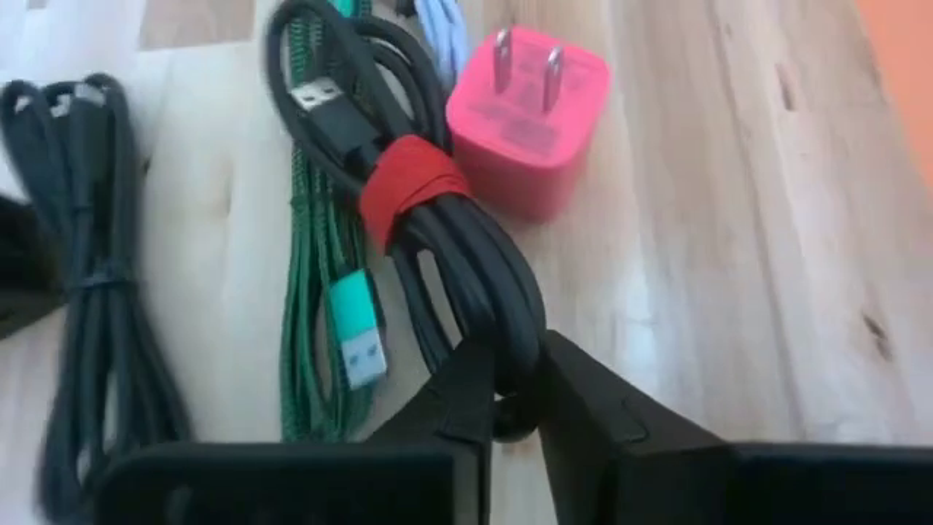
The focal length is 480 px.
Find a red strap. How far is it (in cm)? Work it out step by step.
Location: (411, 178)
Edges: (361, 214), (450, 157)
Span in the image = sqrt((450 - 361)^2 + (214 - 157)^2) = 106 px
Actual span ≈ 2.6 cm
Distance = focal length * actual span / span in the image = 480 * 2.6 / 106 = 11.8 cm
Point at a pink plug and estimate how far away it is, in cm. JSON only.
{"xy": [532, 113], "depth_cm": 11.3}
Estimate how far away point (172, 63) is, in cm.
17.7
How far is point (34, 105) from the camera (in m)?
0.15
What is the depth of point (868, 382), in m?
0.12
